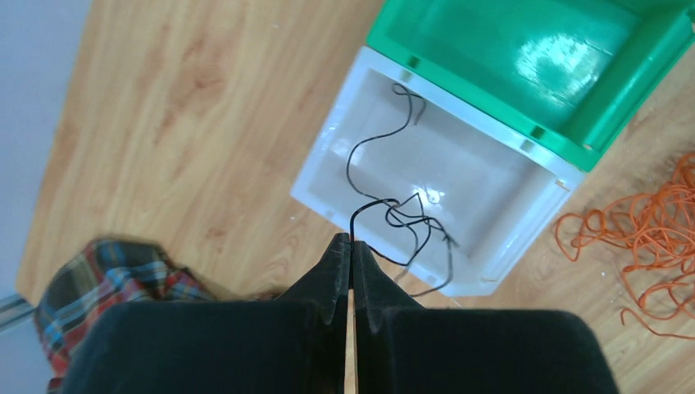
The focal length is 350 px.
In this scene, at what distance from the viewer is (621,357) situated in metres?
0.309

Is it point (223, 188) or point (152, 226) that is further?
point (152, 226)

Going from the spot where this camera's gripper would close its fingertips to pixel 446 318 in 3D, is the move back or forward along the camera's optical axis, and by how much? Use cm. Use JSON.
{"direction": "back", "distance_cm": 11.5}

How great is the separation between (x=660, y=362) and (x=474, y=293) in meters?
0.181

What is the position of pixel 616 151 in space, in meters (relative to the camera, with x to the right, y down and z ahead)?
(0.206, -0.039, 0.275)

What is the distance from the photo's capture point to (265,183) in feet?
1.193

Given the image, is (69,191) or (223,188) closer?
(223,188)

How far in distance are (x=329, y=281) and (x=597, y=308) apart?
0.312 metres

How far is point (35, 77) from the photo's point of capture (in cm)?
37.2

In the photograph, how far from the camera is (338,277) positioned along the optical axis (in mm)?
97

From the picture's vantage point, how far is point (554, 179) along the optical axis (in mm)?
248

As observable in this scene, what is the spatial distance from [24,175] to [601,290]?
2.082 feet

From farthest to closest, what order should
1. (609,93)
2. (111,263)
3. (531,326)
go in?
(111,263)
(609,93)
(531,326)

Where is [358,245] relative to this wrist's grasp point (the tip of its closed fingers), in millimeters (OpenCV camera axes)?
(2, -2, -16)

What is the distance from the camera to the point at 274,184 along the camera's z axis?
1.186 feet

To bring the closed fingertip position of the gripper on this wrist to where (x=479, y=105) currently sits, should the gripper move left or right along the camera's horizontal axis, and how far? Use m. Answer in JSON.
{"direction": "right", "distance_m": 0.079}

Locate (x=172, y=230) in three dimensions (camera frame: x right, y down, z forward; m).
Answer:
(-0.211, 0.034, 0.410)

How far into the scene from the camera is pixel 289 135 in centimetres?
34.5

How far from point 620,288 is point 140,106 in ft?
1.638

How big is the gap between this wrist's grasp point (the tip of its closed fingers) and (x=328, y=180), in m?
0.134

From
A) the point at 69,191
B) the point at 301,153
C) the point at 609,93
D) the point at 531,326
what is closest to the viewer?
the point at 531,326

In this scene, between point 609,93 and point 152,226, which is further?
point 152,226

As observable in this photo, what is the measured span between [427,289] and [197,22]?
0.343m

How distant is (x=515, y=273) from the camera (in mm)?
317

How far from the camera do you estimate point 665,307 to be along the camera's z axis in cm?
29.0

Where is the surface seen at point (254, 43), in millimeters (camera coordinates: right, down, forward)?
(-94, -149, 333)

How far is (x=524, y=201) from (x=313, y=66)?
21.4 cm
